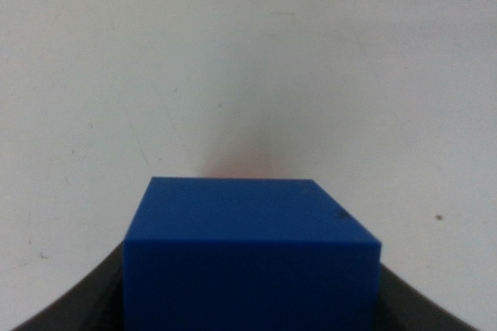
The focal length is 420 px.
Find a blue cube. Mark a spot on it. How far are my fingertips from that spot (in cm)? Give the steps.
Where the fingertips would meet: at (234, 274), depth ≈ 11.9 cm
Blue cube: at (251, 256), depth ≈ 11.6 cm
Forward = object depth − fingertip depth = 11.6 − 11.9 = -0.3 cm
Right of the fingertips ≈ 0.4 cm
Down from the fingertips ≈ -0.6 cm
Total distance = √(forward² + right² + down²) = √((-0.3)² + 0.4² + (-0.6)²) = 0.8 cm
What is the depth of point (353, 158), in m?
0.265
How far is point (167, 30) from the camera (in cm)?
26.8
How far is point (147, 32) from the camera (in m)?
0.268
